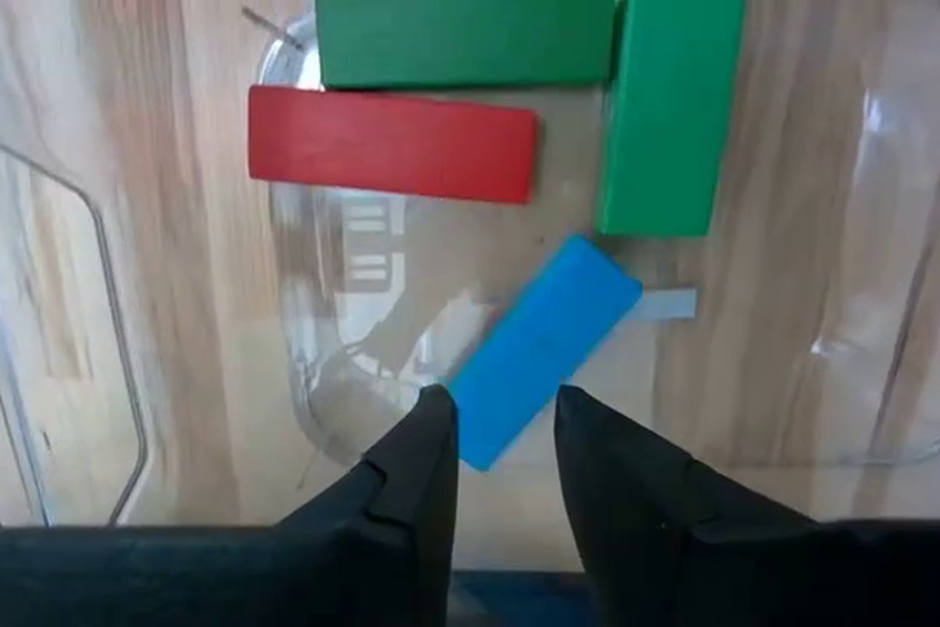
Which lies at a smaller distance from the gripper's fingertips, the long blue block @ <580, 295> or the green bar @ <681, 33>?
the long blue block
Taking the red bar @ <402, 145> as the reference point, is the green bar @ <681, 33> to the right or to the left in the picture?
right
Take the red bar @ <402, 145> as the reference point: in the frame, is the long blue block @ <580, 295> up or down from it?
down
